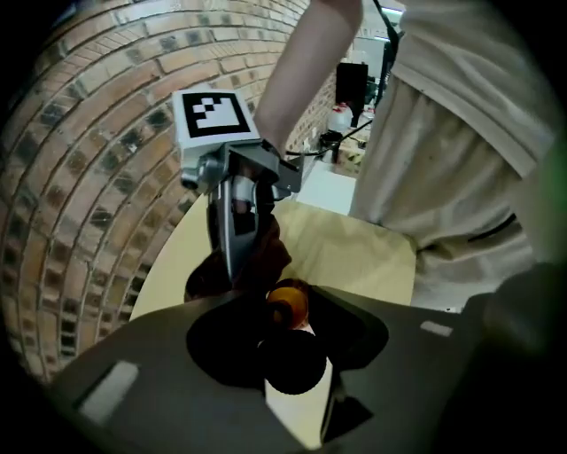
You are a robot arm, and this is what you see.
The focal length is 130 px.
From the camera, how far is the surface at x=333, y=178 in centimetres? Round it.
139 centimeters
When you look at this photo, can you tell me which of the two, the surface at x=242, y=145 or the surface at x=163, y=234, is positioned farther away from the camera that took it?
the surface at x=163, y=234
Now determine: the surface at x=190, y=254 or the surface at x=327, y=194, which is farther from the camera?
the surface at x=327, y=194
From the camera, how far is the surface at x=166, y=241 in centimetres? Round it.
33 centimeters
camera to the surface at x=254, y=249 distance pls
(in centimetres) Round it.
12 centimeters
